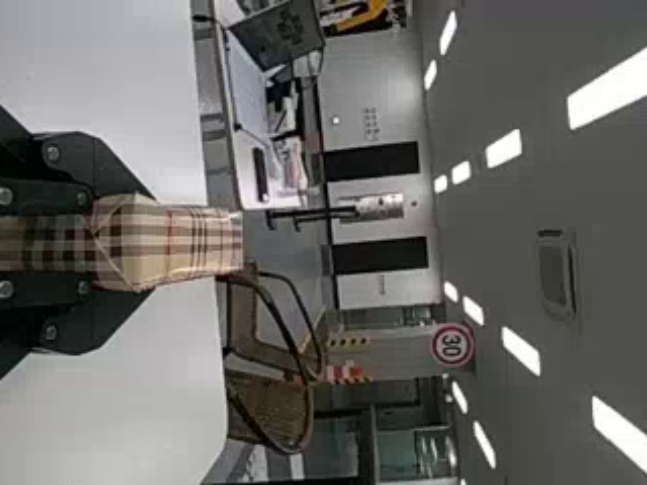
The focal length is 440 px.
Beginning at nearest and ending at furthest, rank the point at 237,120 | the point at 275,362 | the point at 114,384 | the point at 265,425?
the point at 114,384
the point at 237,120
the point at 265,425
the point at 275,362

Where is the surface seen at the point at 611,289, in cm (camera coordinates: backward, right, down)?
(-310.9, 208.1, 34.3)

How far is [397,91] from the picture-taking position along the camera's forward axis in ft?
32.713

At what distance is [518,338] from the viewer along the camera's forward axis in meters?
5.264

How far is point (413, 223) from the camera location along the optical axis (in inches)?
401.93

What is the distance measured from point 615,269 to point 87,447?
352.9cm

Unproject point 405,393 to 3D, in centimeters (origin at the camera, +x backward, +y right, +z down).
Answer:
(-1075.7, 201.5, 370.6)

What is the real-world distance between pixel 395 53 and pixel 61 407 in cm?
1073.8

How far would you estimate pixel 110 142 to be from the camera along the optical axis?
1.237 ft

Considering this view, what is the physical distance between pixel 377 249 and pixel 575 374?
6.661 m

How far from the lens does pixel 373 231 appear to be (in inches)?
406.56

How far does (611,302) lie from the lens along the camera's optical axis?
10.251 feet

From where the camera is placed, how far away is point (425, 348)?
797.3cm

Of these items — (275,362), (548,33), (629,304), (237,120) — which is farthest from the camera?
(548,33)

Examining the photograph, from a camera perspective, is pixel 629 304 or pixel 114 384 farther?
pixel 629 304

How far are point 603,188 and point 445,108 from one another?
5.499 m

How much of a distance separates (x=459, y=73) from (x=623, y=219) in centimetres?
469.7

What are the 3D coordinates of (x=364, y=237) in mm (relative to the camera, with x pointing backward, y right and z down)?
(-10354, 978, -122)

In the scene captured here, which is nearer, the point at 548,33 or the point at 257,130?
the point at 257,130

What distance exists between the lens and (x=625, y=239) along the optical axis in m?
2.883

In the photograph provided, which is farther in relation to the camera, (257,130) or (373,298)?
(373,298)

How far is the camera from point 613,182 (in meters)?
2.965

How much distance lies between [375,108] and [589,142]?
7.248m
